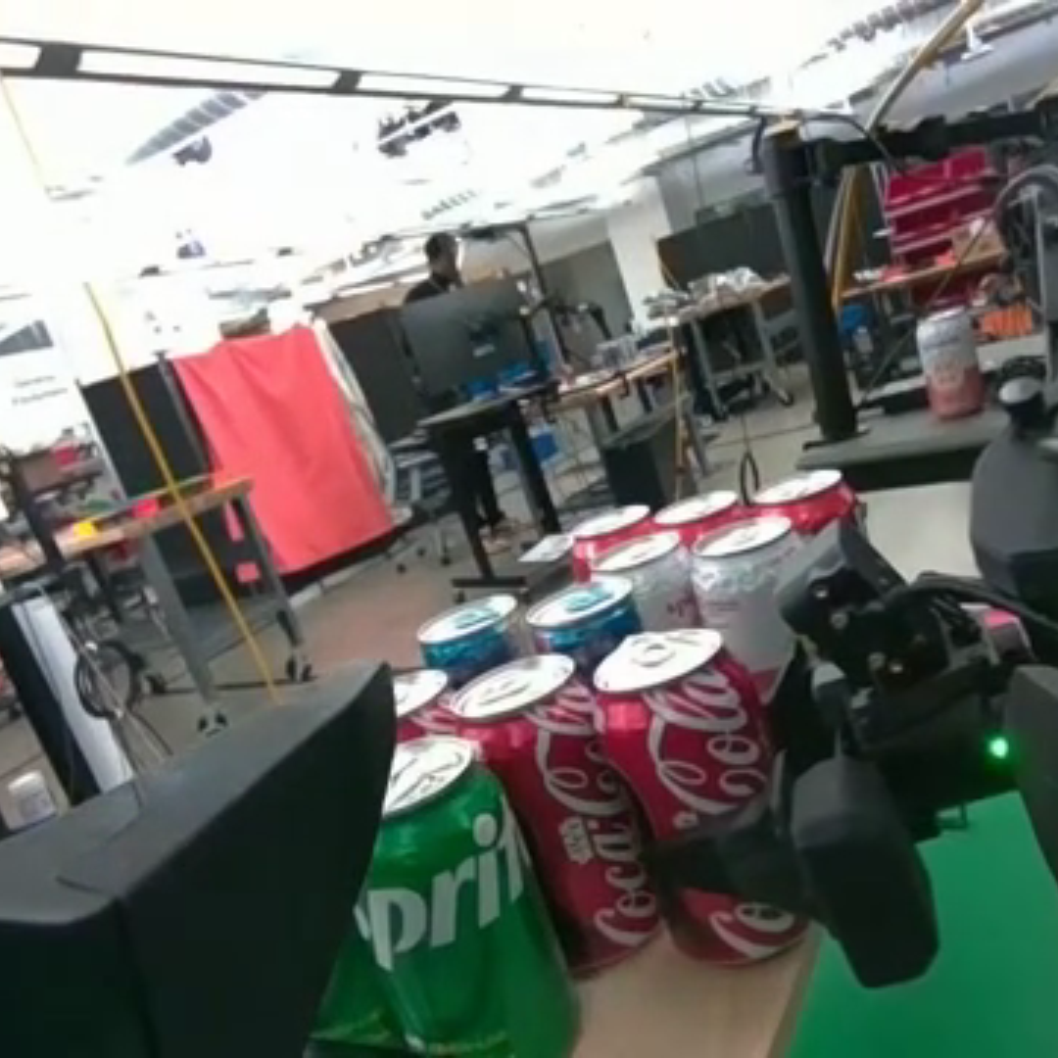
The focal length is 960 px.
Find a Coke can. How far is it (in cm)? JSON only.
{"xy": [527, 706], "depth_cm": 37.2}
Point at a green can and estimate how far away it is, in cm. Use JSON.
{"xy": [454, 924], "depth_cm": 32.2}
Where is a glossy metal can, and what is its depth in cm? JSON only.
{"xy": [742, 556], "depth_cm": 48.4}
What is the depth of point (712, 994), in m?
0.362
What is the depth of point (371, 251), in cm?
546.4
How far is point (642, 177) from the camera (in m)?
5.738
